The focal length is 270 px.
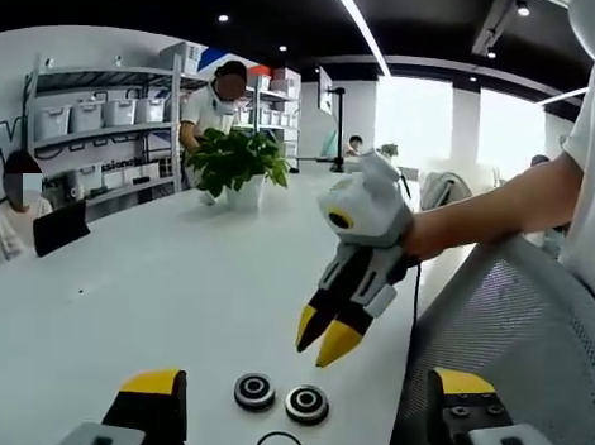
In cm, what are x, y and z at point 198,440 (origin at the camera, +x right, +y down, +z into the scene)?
(-10.0, 20.1, 17.7)

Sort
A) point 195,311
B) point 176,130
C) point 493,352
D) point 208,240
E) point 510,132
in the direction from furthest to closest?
point 510,132
point 176,130
point 208,240
point 195,311
point 493,352

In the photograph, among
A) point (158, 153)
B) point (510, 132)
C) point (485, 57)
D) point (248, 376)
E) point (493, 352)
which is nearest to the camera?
point (493, 352)

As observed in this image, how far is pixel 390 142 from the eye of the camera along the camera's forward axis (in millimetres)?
5295

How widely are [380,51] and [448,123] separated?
215.2cm

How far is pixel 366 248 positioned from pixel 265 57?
15.772 feet

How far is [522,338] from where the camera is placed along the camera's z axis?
0.522 ft

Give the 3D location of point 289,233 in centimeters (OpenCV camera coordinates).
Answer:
(-2.3, 2.9, 72.5)

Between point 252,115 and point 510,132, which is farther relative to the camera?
point 510,132

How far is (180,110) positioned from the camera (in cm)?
248.5

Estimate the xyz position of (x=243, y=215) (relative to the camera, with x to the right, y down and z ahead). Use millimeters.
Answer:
(-180, -25, 885)

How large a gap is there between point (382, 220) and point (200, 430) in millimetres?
268

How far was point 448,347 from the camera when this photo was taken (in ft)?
0.866

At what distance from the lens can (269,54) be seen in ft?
13.282

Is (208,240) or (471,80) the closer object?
(208,240)

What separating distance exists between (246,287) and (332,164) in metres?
2.053

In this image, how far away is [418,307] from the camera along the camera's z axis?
391 mm

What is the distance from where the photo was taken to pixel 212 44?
308.9 cm

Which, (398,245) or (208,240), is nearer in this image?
(398,245)

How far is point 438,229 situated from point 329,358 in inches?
7.15

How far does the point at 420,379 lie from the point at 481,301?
125mm

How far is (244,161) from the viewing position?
86.7 centimetres

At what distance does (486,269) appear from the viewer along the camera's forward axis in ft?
0.869
